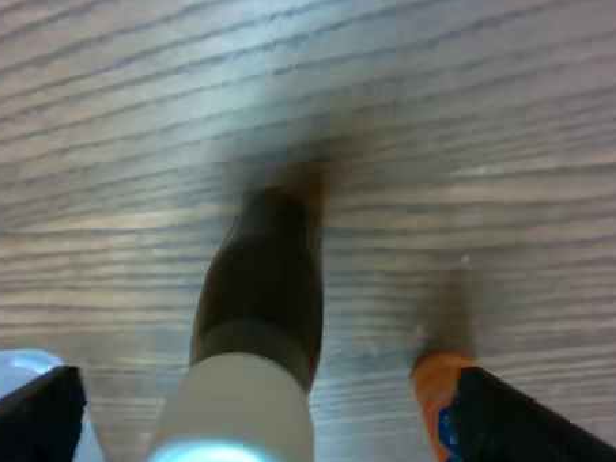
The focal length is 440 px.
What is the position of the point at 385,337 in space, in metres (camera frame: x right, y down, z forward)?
(0.032, 0.045, 0.191)

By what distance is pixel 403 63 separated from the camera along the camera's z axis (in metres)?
0.155

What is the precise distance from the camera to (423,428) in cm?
20.6

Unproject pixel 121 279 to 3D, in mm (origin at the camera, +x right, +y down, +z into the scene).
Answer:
(-81, 21, 183)

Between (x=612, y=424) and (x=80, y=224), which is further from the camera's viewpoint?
(x=612, y=424)

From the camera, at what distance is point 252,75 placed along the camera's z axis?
0.156 metres

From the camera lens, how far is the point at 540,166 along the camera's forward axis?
16.7 cm

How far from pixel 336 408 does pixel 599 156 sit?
0.144m

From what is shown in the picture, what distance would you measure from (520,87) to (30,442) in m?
0.171

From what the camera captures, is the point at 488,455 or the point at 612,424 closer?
the point at 488,455

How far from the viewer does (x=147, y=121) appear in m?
0.162

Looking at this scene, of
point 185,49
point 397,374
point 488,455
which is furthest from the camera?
point 397,374

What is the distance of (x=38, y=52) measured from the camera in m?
0.154

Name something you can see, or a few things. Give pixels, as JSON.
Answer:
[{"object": "white cap", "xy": [237, 404]}]

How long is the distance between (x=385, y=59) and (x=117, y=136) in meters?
0.103

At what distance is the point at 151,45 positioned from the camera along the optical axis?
0.153m

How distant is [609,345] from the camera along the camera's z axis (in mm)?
190

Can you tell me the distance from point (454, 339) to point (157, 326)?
12.8 centimetres
